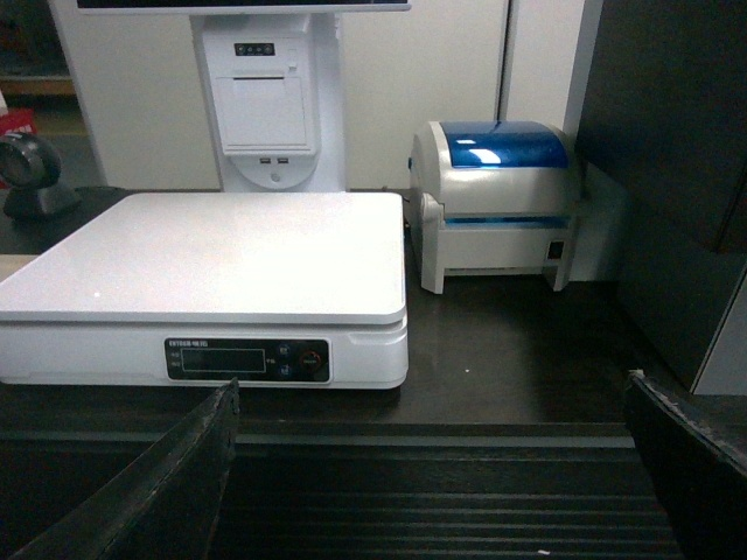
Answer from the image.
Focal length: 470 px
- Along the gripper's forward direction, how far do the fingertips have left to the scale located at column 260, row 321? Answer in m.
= 0.226
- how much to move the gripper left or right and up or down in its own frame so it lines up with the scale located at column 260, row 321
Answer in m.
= left by 0.106, down by 0.134
